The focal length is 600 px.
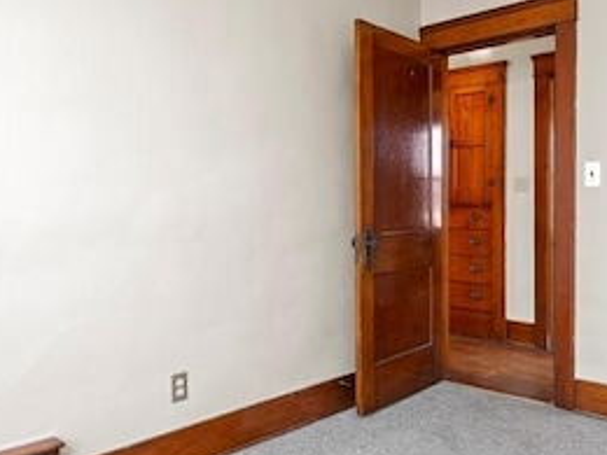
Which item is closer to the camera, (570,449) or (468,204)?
(570,449)

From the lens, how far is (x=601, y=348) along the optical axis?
3.01 meters

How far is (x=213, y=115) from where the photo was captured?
9.28 ft

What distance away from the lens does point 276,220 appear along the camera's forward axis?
3.08 meters

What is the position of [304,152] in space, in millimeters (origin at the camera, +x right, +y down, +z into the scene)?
(33, -395, 3206)

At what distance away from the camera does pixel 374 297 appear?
3.30 meters

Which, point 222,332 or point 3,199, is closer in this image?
point 3,199

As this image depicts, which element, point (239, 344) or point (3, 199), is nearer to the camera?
point (3, 199)

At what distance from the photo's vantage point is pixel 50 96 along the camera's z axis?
7.78ft

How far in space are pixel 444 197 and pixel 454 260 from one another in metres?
1.61

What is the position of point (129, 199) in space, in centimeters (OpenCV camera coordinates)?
(-67, -12, 257)

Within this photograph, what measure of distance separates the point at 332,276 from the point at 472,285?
6.84ft

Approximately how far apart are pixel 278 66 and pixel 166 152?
0.78 metres

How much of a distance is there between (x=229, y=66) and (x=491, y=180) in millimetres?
2744

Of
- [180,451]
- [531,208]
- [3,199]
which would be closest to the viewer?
[3,199]

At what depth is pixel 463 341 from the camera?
490cm

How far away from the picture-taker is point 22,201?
2.31 m

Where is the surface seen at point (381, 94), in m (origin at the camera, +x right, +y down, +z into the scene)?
(0.45, -0.73, 3.29)

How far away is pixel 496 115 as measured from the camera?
479 centimetres

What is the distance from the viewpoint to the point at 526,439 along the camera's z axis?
2798 mm

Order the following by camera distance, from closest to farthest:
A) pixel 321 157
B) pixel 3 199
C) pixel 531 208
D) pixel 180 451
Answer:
pixel 3 199
pixel 180 451
pixel 321 157
pixel 531 208

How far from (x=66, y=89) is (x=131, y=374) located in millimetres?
1137

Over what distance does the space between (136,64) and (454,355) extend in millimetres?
3058
